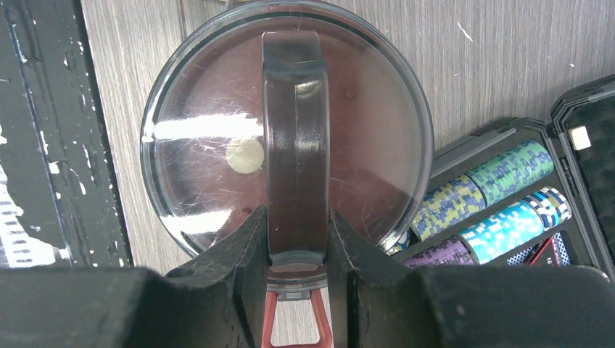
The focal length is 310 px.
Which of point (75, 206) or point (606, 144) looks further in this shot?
point (75, 206)

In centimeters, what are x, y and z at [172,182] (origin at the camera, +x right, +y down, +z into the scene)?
(-6.4, 0.2, 15.3)

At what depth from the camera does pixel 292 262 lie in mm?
130

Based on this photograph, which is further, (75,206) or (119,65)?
(75,206)

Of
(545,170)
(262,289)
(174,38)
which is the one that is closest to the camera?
(262,289)

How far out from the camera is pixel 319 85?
11.2cm

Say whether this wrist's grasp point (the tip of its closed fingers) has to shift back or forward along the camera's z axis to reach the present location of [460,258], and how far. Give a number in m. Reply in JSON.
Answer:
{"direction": "forward", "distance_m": 0.144}

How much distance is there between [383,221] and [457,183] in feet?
0.542

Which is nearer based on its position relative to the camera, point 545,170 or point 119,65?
point 545,170

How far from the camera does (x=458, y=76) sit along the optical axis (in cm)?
32.5

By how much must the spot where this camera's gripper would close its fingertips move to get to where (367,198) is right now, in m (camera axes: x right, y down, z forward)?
(0.035, -0.008, 0.008)

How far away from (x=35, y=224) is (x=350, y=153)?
0.366 m

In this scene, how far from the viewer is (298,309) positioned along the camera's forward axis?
1.223 ft

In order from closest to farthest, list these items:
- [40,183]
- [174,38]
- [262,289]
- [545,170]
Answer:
[262,289] → [545,170] → [174,38] → [40,183]

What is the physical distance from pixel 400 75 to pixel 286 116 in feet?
0.218

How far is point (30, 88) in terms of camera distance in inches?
12.04

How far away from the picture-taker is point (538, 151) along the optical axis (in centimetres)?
27.9

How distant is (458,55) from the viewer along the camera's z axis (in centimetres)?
32.1

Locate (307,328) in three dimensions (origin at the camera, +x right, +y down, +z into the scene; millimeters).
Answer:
(5, 182, 379)

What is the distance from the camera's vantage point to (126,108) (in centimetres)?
31.6

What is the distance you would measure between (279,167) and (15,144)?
348mm

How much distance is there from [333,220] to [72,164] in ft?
1.068

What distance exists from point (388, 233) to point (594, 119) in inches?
10.34

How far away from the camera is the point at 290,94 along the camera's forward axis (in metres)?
0.112

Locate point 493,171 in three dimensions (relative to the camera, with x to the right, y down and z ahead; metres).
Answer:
(0.173, -0.006, 0.283)

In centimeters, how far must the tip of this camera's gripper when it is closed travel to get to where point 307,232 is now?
2.7

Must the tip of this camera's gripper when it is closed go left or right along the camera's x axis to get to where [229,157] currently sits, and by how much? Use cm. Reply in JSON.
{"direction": "left", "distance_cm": 3.4}
